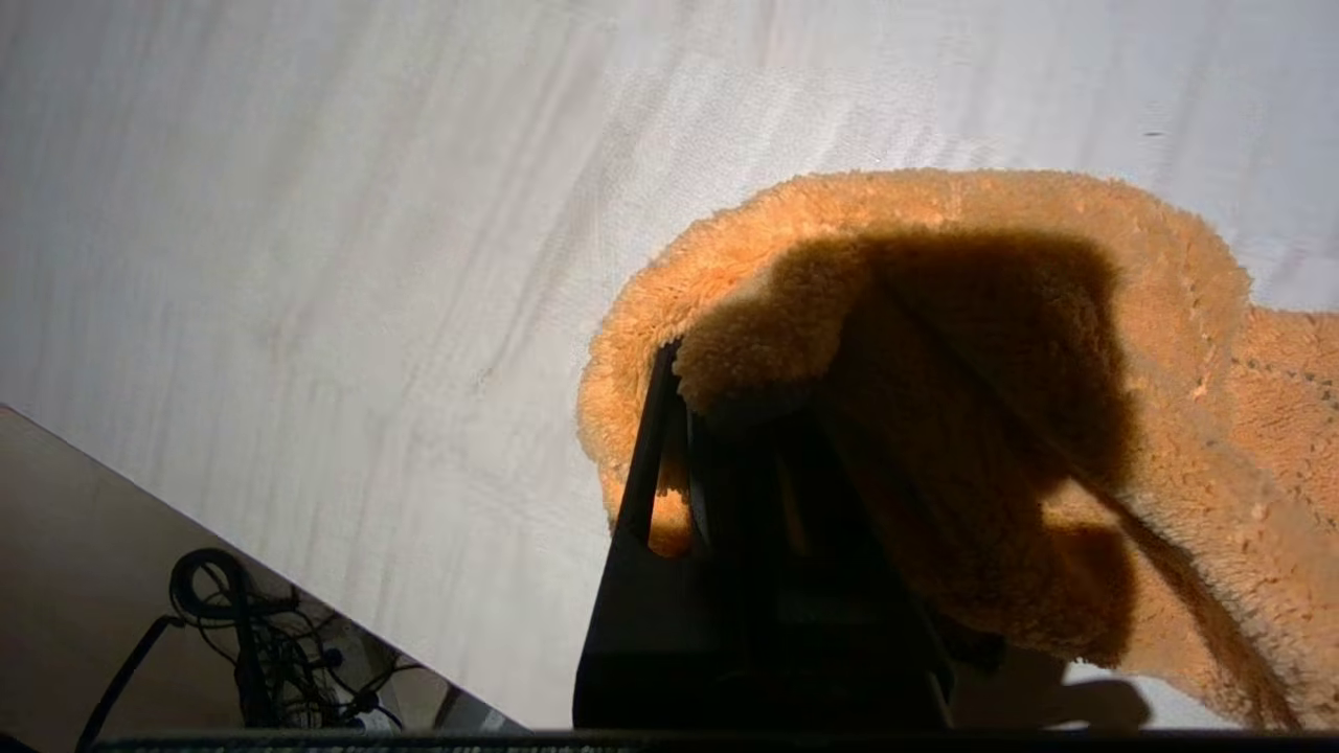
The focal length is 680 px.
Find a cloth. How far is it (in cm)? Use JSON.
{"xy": [1151, 315], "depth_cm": 13.1}
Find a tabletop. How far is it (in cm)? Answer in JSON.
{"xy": [315, 260], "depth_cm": 21.8}
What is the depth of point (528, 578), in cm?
20.3
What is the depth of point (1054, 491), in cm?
14.1
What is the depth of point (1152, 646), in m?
0.142
